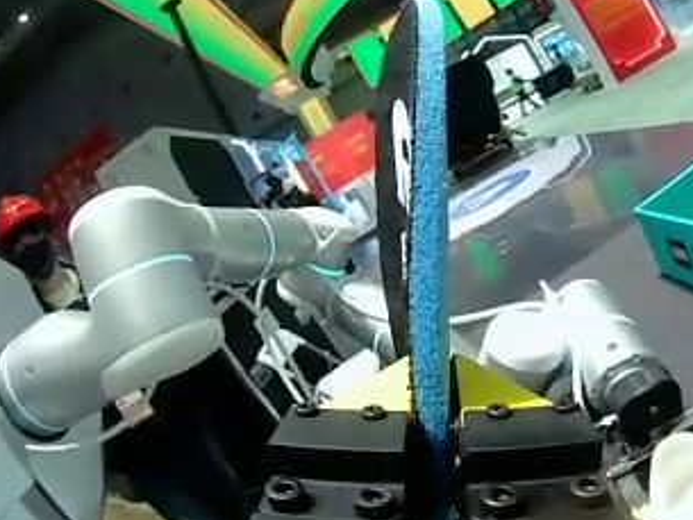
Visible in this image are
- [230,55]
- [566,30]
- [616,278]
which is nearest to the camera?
[616,278]

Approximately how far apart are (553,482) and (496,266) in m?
3.896

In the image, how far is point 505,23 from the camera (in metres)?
7.656

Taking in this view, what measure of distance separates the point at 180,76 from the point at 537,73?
630.0cm

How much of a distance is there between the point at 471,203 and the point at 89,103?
20.768ft

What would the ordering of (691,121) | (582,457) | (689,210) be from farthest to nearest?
(691,121) > (689,210) > (582,457)

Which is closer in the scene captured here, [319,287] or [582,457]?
[582,457]

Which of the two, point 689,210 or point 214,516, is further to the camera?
point 214,516

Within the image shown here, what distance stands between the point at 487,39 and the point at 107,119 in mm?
6729

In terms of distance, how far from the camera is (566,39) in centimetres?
710.7

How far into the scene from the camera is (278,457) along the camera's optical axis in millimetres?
89

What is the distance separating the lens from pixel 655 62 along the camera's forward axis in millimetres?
6047

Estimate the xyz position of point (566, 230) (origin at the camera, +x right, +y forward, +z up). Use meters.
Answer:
(1.697, 3.455, 0.201)

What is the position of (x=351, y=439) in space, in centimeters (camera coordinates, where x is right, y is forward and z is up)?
(0.0, 8.9, -3.5)

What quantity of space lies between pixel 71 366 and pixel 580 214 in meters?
3.742

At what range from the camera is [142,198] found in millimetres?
448

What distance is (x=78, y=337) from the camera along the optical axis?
1.423 ft

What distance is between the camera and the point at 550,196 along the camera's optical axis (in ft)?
14.338

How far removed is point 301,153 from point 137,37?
362.3cm

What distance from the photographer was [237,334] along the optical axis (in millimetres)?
2313

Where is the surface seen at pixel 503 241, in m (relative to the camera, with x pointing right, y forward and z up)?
(1.398, 4.163, 0.149)

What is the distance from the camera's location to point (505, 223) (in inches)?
179.37

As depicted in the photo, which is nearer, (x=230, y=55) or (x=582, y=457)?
(x=582, y=457)
